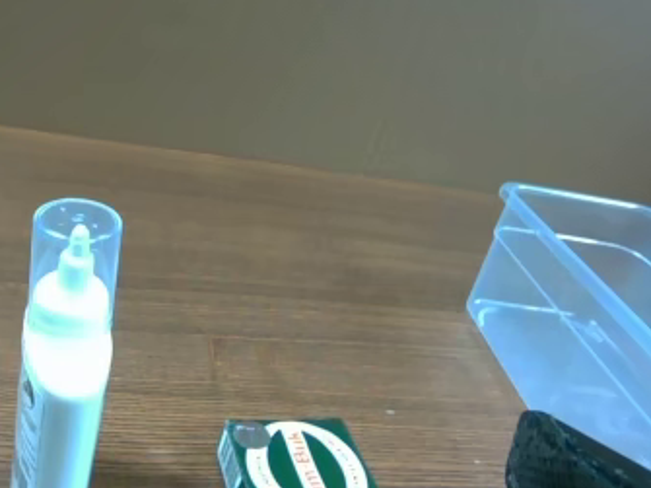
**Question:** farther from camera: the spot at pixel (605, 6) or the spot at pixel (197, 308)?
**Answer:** The spot at pixel (605, 6).

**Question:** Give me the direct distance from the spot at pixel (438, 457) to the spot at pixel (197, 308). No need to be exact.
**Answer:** Around 166 millimeters.

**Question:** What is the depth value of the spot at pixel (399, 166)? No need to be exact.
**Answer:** Around 685 millimeters.

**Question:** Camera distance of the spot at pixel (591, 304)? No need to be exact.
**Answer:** Around 384 millimeters.

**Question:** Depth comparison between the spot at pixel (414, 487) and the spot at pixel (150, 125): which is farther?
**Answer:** The spot at pixel (150, 125).

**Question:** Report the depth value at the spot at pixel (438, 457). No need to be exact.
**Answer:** Around 361 millimeters.

